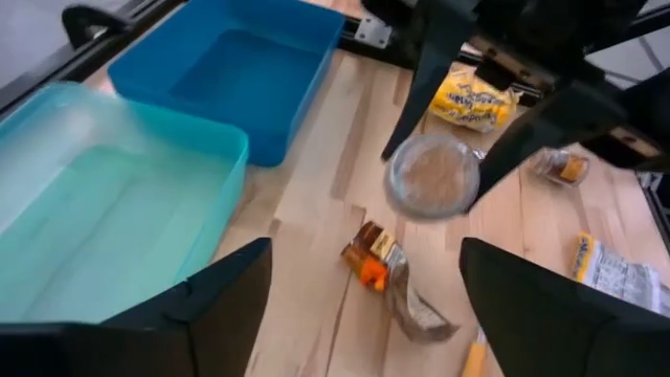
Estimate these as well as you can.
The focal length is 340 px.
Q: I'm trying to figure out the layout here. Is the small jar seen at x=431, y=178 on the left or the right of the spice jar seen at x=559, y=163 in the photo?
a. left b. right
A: a
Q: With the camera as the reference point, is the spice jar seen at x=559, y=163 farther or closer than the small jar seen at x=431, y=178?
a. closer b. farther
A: b
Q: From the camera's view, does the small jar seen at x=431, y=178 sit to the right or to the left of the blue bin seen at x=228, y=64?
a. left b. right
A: b
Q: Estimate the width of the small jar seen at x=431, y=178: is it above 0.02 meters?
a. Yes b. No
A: a
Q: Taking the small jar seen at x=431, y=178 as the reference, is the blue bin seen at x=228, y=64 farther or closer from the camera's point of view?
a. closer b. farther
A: b
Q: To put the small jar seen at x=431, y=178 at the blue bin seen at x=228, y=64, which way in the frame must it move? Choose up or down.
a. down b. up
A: b
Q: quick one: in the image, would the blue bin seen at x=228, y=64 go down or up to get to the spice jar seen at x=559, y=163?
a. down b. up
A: a
